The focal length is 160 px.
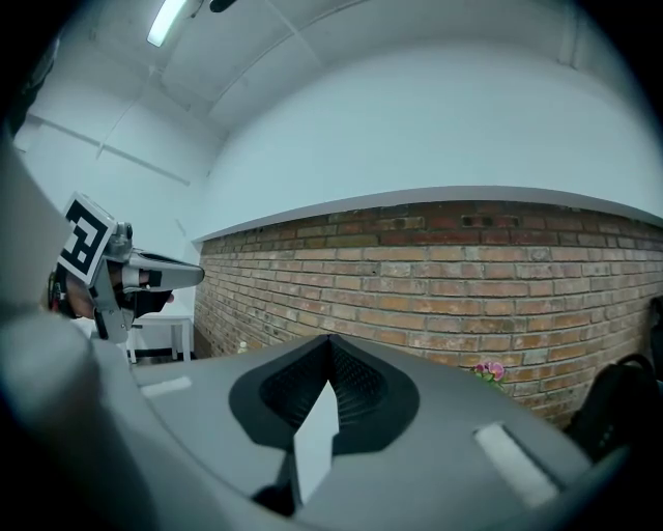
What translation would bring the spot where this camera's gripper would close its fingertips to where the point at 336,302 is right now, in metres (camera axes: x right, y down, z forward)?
(0.022, 0.117, 0.509)

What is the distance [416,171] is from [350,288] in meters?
0.465

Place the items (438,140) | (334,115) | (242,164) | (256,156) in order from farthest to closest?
(242,164)
(256,156)
(334,115)
(438,140)

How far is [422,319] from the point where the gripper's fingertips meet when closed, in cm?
48.3

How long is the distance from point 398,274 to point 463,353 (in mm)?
344

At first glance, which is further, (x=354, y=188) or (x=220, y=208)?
(x=220, y=208)

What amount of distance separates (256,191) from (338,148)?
0.528 m

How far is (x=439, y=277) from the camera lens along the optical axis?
1.492 ft

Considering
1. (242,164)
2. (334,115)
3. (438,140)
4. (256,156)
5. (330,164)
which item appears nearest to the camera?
(438,140)

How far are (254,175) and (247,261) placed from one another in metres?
0.565

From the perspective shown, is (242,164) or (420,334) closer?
(420,334)

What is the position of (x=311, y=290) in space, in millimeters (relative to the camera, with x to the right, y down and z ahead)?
(-94, 137, 683)

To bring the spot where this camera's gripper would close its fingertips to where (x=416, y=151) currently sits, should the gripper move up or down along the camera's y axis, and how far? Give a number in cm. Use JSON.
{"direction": "up", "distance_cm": 40.5}

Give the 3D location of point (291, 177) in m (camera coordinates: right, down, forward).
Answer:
(-0.192, -0.386, 0.675)

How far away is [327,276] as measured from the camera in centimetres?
65.6

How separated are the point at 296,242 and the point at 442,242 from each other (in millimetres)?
638

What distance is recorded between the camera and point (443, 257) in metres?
0.457

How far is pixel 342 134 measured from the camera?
57.9 centimetres

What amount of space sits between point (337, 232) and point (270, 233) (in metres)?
0.451

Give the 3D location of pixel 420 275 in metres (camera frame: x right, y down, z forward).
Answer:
(0.295, 0.052, 0.487)

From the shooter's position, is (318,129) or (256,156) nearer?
(318,129)

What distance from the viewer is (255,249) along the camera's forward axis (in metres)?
0.947

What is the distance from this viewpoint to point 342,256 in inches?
25.29

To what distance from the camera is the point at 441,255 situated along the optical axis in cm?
46.2

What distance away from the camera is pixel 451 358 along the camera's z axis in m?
0.381

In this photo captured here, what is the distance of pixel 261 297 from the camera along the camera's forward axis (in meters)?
0.836

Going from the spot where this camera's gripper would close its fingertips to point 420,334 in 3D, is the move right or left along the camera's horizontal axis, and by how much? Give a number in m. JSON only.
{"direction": "right", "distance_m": 0.295}
